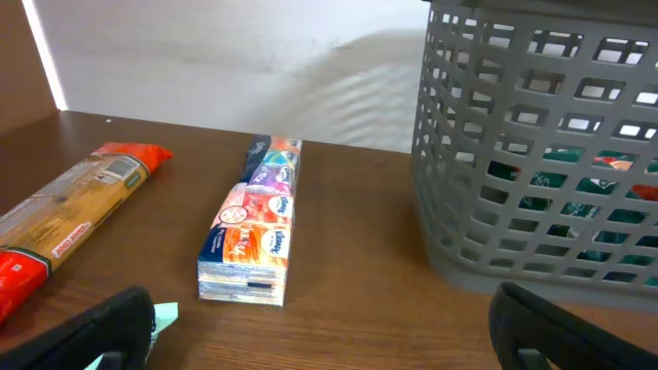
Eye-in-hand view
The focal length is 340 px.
fingertip-to-container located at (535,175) distance	22.7 centimetres
the tissue pack sideways distance from gripper	left: 6.4 centimetres
the tissue pack distance along gripper axis	18.1 centimetres
